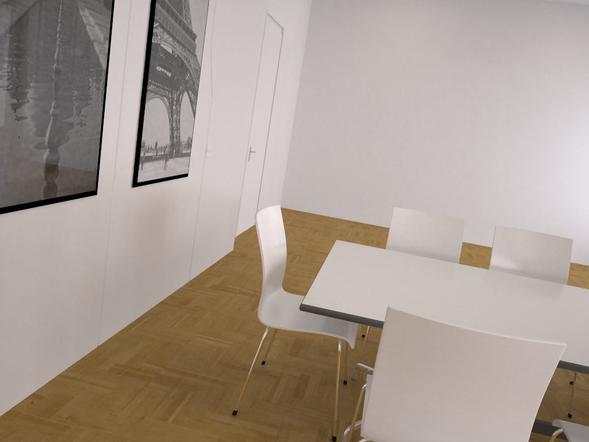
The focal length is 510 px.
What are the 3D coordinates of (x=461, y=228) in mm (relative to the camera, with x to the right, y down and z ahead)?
(1084, 120, 3321)

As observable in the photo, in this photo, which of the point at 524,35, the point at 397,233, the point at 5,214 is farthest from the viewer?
the point at 524,35

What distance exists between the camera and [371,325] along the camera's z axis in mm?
1874

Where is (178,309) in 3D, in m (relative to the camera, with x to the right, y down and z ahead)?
(-0.80, 0.68, 3.50)

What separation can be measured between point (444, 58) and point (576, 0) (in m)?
1.79

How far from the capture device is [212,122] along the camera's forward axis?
3.93 metres

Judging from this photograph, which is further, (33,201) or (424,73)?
(424,73)

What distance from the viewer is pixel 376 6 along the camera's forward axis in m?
7.38

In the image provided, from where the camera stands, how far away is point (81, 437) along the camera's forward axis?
2070mm

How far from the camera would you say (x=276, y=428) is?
92.0 inches

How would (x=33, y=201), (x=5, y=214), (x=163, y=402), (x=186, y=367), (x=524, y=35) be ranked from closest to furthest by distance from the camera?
(x=5, y=214) → (x=33, y=201) → (x=163, y=402) → (x=186, y=367) → (x=524, y=35)

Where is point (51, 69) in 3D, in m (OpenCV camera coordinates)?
(-0.96, -0.55, 2.01)

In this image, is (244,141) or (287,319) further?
(244,141)

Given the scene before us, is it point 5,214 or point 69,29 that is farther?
point 69,29

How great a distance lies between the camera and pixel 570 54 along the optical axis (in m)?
6.99

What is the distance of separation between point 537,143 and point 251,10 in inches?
191

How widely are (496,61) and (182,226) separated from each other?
18.1ft

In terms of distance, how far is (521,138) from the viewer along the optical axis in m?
7.26

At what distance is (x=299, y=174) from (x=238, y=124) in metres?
3.42

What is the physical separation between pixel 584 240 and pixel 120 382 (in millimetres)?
6949

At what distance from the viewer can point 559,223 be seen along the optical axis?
289 inches

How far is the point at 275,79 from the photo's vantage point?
6214mm

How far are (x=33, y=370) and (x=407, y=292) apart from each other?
1.71m
